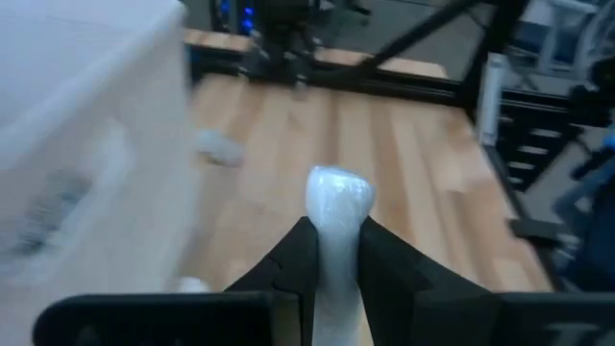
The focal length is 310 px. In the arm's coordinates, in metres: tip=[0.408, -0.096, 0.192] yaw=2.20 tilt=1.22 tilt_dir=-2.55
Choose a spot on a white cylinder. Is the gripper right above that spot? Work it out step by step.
White cylinder: pixel (338, 196)
Where the gripper would land: (338, 230)
Error right in the picture ≈ -0.003 m
Error up in the picture ≈ -0.003 m
Picture right, in the arm's axes = (cos(yaw), sin(yaw)) = (cos(2.20), sin(2.20)) = (-0.589, 0.808)
Picture up, in the arm's axes = (-sin(yaw), cos(yaw)) = (-0.808, -0.589)
Move = error right × picture right + error up × picture up = -0.003 × (-0.589, 0.808) + (-0.003) × (-0.808, -0.589) = (0.004, -0.001) m
Goal = tip + move = (0.408, -0.096) + (0.004, -0.001) = (0.412, -0.097) m
Length of the move = √(0.004² + (-0.001)²) = 0.004 m
Lined up (within 0.02 m)? 0.004 < 0.02, so yes
